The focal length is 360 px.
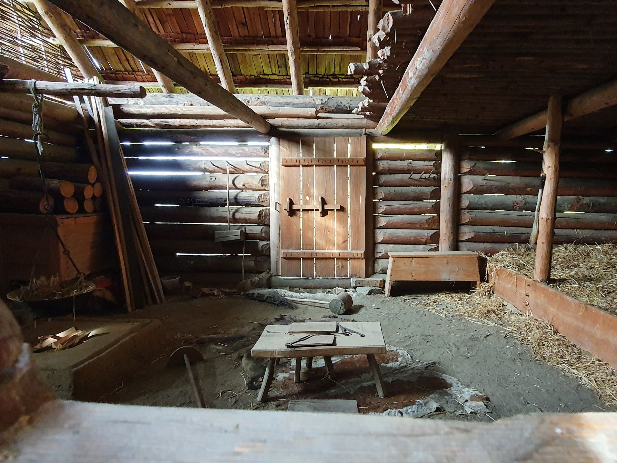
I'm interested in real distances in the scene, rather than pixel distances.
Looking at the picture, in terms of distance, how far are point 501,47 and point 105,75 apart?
8.03 metres

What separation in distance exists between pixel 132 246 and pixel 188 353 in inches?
122

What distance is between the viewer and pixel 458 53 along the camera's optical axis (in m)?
3.37

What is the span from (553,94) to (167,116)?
6.49 meters

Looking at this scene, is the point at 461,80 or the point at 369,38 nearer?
the point at 461,80

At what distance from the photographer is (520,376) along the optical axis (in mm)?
3374

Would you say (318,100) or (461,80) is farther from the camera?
(318,100)

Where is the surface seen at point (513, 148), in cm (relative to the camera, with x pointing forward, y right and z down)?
(646, 393, -159)

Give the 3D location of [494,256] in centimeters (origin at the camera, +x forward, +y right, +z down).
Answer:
(609, 334, 44)

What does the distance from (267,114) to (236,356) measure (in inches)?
175

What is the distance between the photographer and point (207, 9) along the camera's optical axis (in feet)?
20.2

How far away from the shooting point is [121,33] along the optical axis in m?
2.35

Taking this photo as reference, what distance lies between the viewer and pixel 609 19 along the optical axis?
8.60 feet

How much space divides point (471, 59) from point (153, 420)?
401 centimetres

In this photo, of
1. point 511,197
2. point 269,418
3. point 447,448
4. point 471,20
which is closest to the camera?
point 447,448

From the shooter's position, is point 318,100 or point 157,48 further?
point 318,100

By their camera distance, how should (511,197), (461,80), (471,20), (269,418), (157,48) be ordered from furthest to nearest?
(511,197) → (461,80) → (157,48) → (471,20) → (269,418)

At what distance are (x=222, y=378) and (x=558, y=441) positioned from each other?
357 cm

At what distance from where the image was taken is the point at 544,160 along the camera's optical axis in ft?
14.3

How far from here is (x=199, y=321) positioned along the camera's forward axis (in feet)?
17.6

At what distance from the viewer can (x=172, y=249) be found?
7330 millimetres

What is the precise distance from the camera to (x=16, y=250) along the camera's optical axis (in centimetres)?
511

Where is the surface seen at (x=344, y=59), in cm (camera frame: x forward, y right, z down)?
(748, 79, -364)
